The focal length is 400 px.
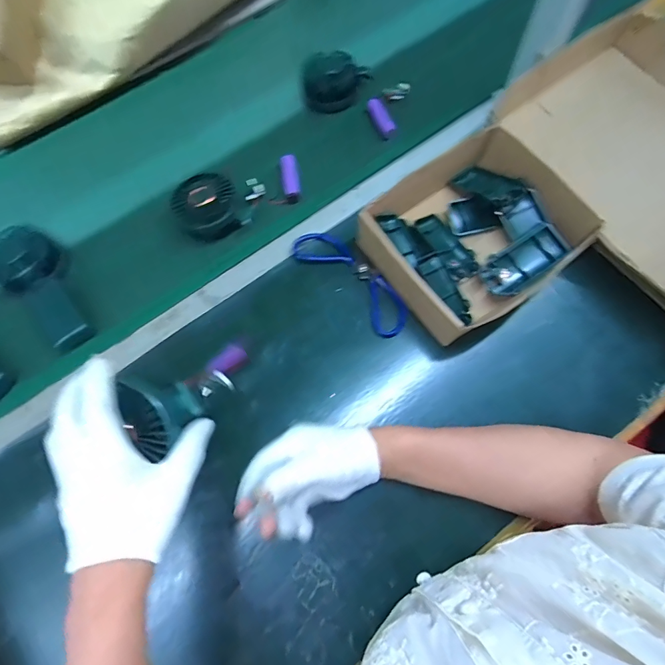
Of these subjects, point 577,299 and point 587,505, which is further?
point 577,299

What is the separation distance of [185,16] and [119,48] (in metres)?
0.113

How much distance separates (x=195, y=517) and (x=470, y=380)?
0.337 meters

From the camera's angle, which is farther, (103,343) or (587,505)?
(103,343)

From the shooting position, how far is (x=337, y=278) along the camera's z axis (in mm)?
486

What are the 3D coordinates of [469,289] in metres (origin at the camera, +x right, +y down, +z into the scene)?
(0.161, -0.050, 0.469)

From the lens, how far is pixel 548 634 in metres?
0.226

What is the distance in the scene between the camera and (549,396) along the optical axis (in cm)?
46.8

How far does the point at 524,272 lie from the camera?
465 millimetres

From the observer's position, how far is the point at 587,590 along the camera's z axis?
24.5 centimetres

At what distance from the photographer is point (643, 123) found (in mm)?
671

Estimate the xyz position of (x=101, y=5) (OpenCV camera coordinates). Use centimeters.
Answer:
(-34.1, -48.3, 59.2)

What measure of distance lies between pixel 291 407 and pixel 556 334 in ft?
1.036

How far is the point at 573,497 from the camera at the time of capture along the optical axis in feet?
1.173

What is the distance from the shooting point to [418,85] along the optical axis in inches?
22.91

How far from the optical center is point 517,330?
1.514 ft

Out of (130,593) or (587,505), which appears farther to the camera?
(587,505)

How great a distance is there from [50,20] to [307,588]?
84.2 centimetres

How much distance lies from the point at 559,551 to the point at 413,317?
0.267 meters

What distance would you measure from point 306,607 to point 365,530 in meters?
0.092

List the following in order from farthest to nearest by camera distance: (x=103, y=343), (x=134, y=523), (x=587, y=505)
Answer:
(x=103, y=343) → (x=587, y=505) → (x=134, y=523)

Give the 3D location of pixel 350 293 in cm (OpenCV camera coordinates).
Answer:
(2.1, -4.7, 48.4)

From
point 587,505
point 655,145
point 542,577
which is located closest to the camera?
point 542,577
